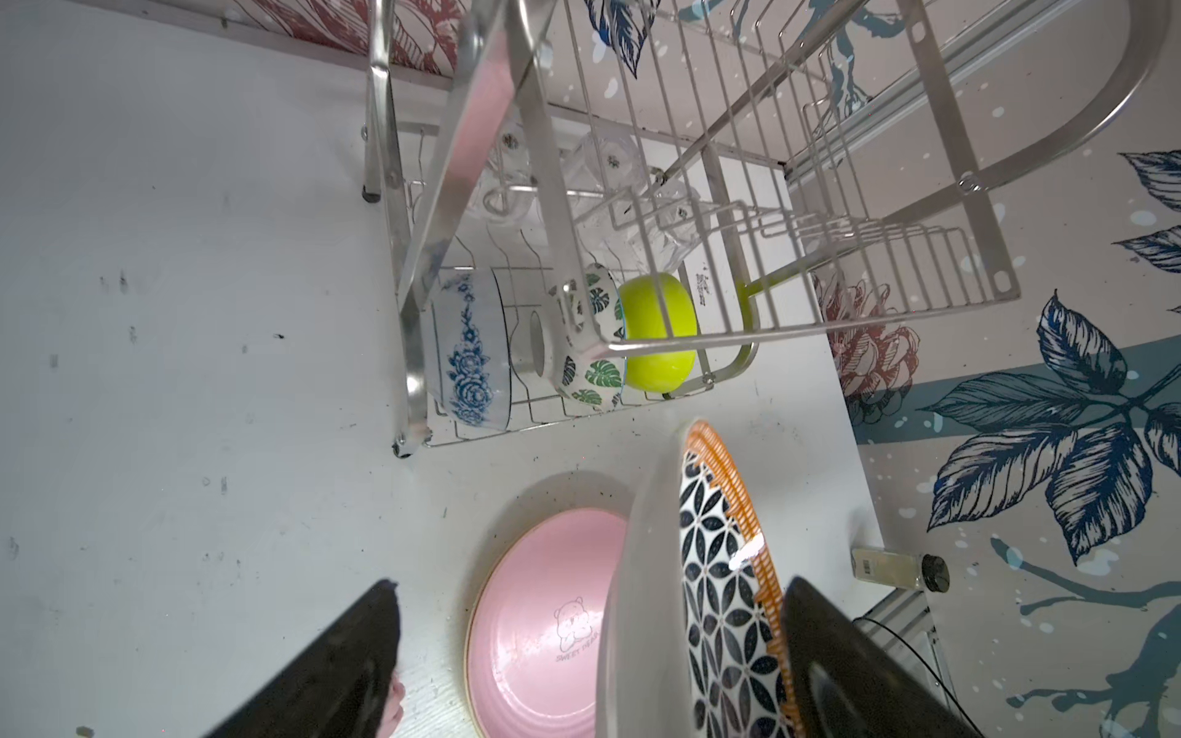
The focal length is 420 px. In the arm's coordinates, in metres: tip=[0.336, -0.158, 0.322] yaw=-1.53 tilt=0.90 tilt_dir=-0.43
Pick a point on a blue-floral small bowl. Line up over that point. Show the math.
Blue-floral small bowl: pixel (466, 345)
Going straight down, the gripper lands at: (402, 530)
Gap right in the picture ≈ 0.006 m
Gap up in the picture ≈ 0.109 m
Picture right, in the arm's axes = (cos(yaw), sin(yaw)) = (cos(-1.53), sin(-1.53)) = (0.041, -0.999)
Picture up, in the arm's axes = (-sin(yaw), cos(yaw)) = (0.999, 0.041)
Move = gap right * picture right + gap up * picture up = 0.006 * (0.041, -0.999) + 0.109 * (0.999, 0.041) = (0.109, -0.002) m
New position = tip + move = (0.336, -0.158) + (0.109, -0.002) = (0.445, -0.160) m
Distance to move = sqrt(0.109^2 + (-0.002)^2) = 0.109 m
Lined up before the move (within 0.02 m)? 0.109 >= 0.02, so no
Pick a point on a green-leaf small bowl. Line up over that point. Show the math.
Green-leaf small bowl: pixel (591, 377)
Going straight down, the gripper lands at: (402, 530)
Gap right in the picture ≈ 0.106 m
Gap up in the picture ≈ 0.106 m
Picture right, in the arm's axes = (cos(yaw), sin(yaw)) = (cos(-1.53), sin(-1.53)) = (0.041, -0.999)
Picture up, in the arm's axes = (-sin(yaw), cos(yaw)) = (0.999, 0.041)
Move = gap right * picture right + gap up * picture up = 0.106 * (0.041, -0.999) + 0.106 * (0.999, 0.041) = (0.110, -0.102) m
New position = tip + move = (0.336, -0.158) + (0.110, -0.102) = (0.446, -0.260) m
Distance to move = sqrt(0.110^2 + (-0.102)^2) = 0.150 m
Lined up before the move (within 0.02 m)? 0.150 >= 0.02, so no
